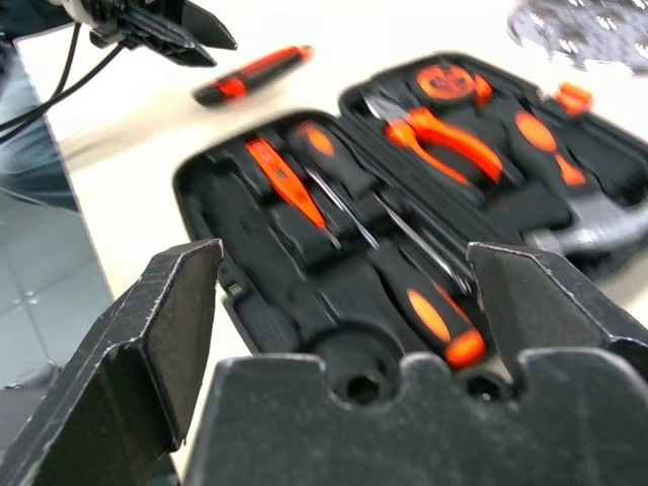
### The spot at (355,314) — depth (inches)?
Depth: 8.5 inches.

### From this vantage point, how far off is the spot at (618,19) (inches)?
16.7 inches or so.

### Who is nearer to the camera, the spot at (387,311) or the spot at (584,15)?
The spot at (387,311) is in front.

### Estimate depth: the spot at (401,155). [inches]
The depth is 11.3 inches.

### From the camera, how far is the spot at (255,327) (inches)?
Around 8.4 inches.

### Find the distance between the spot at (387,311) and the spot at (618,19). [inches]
Roughly 17.4 inches.

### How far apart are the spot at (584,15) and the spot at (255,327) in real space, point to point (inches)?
My estimate is 19.4 inches.

